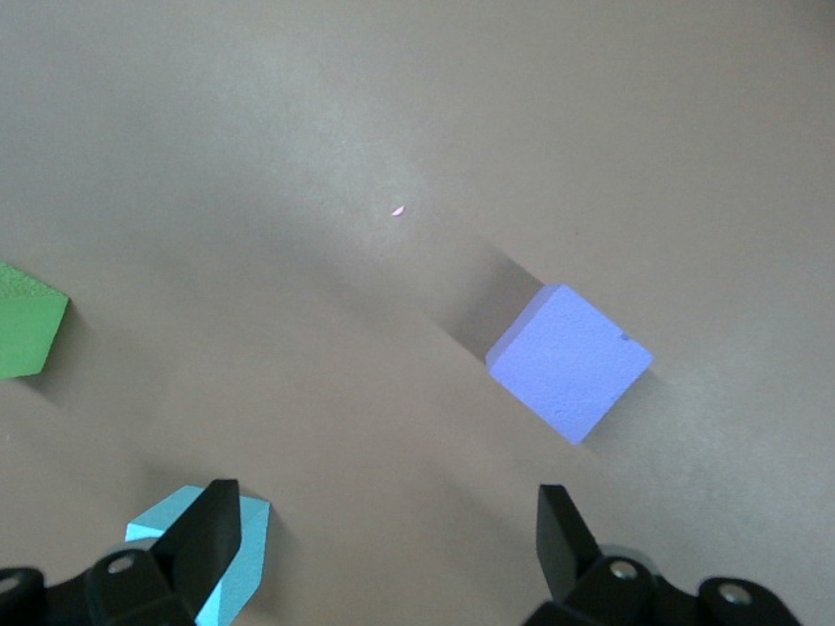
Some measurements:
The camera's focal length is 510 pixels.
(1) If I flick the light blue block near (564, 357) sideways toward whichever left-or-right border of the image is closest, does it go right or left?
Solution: right
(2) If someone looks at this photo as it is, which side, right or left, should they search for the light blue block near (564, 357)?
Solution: right
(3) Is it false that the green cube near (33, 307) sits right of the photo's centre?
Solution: yes
